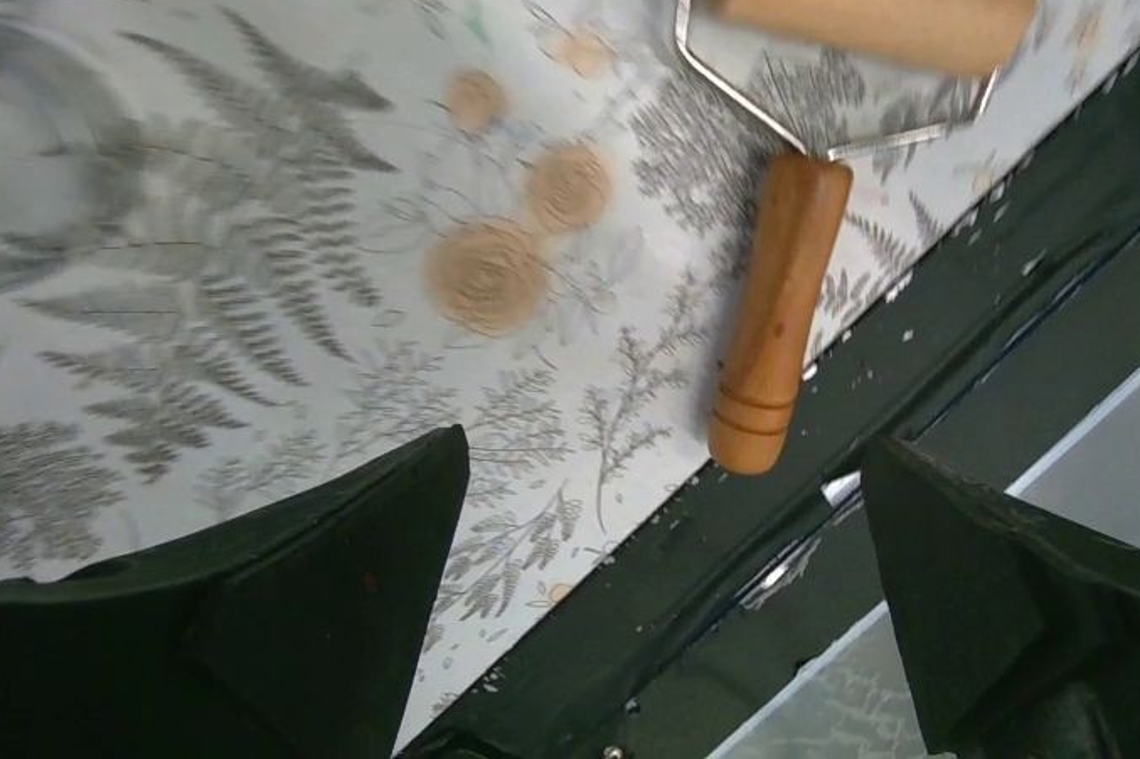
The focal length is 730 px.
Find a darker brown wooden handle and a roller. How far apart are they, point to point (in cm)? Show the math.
Darker brown wooden handle: pixel (807, 184), depth ≈ 23.3 cm
Roller: pixel (921, 10), depth ≈ 21.0 cm
Offset across the image ≈ 5.4 cm
Depth offset = 23.3 − 21.0 = 2.3 cm
Total distance = √(offset across the image² + depth offset²) = √(5.4² + 2.3²) = 5.9 cm
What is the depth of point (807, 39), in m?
0.22
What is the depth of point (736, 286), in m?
0.27
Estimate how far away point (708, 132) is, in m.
0.25
